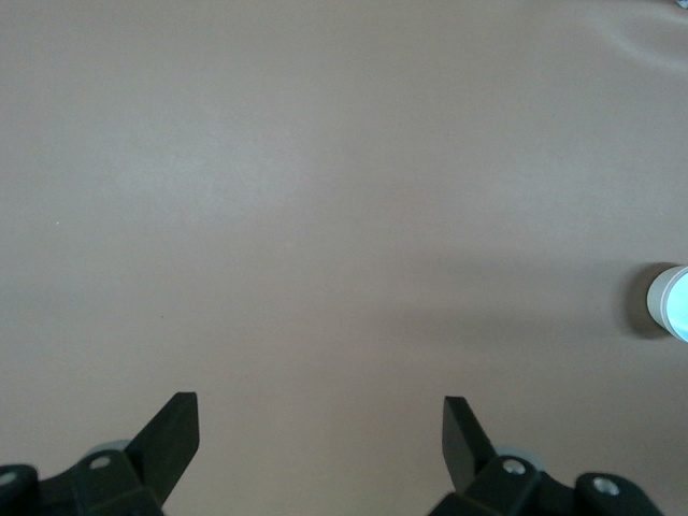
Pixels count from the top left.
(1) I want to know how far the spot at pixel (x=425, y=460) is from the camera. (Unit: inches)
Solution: Roughly 25.9in from the viewpoint.
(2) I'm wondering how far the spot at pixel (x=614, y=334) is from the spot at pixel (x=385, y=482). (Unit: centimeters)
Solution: The distance is about 42.6cm.
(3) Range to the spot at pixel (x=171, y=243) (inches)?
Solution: 24.6in or so.
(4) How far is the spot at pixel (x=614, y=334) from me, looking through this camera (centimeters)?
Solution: 63.8cm or so.
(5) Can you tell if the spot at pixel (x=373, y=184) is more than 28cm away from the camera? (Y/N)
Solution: Y.
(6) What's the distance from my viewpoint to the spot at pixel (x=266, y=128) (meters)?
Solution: The depth is 0.607m.
